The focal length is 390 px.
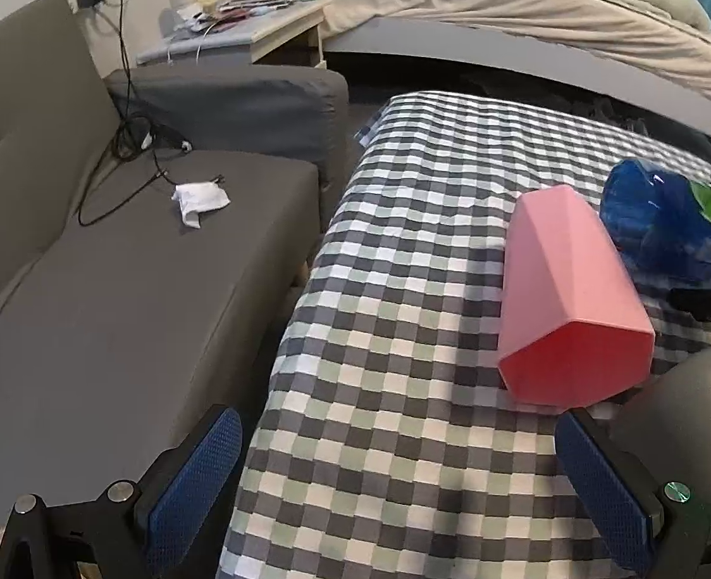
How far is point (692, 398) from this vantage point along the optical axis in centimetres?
8.9

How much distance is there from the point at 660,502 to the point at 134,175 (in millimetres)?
851

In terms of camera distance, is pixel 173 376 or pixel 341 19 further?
pixel 341 19

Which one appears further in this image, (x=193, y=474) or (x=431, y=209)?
(x=431, y=209)

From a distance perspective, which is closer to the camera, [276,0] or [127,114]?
[127,114]

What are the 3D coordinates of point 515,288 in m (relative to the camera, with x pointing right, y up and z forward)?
(0.066, 0.001, 0.153)

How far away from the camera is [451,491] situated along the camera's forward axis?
0.137 meters

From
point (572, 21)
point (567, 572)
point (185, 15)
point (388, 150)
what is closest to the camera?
point (567, 572)

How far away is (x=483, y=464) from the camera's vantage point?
0.144 metres

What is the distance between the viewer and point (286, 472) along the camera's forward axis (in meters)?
0.147

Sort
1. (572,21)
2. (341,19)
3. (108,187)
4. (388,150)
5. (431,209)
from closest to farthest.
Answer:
(431,209), (388,150), (108,187), (572,21), (341,19)

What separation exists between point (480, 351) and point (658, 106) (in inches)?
55.22

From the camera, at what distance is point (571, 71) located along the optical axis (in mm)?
994

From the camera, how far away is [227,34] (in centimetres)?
76.5

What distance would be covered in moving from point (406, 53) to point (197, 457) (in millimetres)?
1379

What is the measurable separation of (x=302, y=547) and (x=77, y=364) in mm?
456

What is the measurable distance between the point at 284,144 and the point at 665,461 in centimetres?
69.9

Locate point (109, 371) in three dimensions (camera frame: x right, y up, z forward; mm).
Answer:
(-311, -98, 411)

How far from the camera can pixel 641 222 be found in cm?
17.6

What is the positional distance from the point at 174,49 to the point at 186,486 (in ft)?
3.485

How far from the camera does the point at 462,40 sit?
1.056m

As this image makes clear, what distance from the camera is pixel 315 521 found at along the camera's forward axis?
13.4 cm

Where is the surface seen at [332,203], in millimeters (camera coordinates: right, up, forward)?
(-46, 164, 729)
